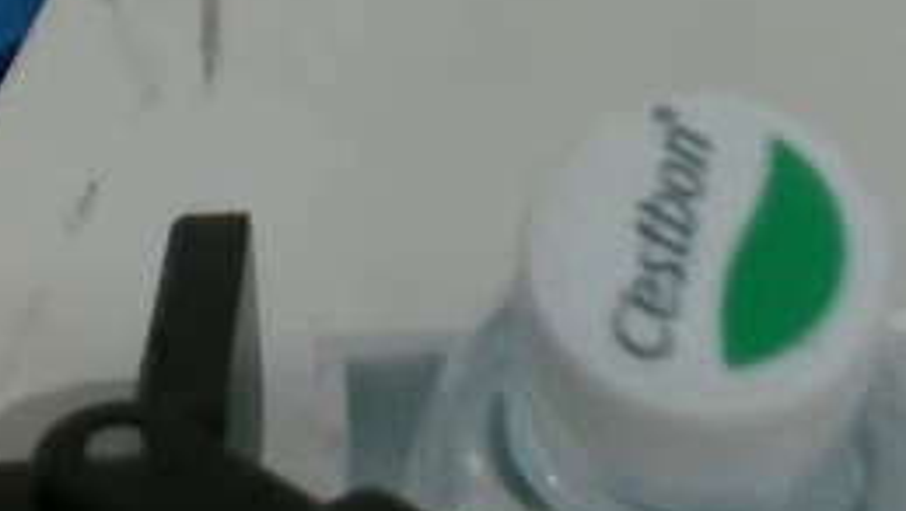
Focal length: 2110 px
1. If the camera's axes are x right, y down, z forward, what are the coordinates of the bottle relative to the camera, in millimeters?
(25, 35, 172)
